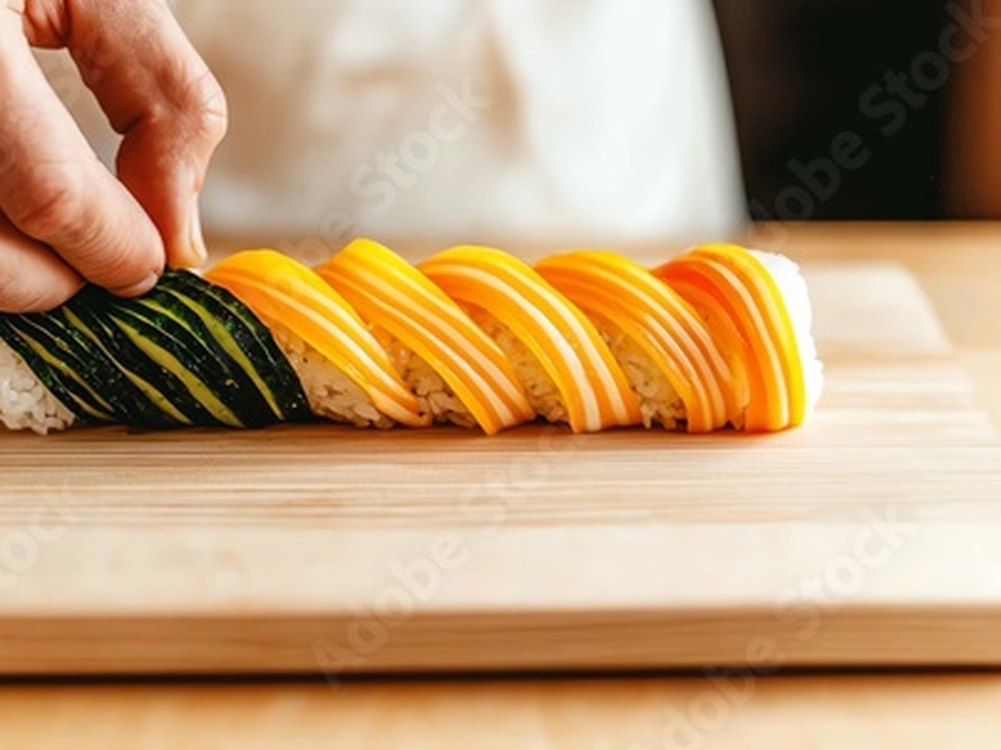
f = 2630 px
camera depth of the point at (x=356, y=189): 76cm
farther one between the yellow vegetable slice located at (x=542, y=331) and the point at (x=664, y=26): The point at (x=664, y=26)
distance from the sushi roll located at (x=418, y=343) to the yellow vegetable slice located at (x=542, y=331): 3cm
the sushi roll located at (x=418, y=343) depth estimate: 63cm
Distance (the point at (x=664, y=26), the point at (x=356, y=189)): 11cm
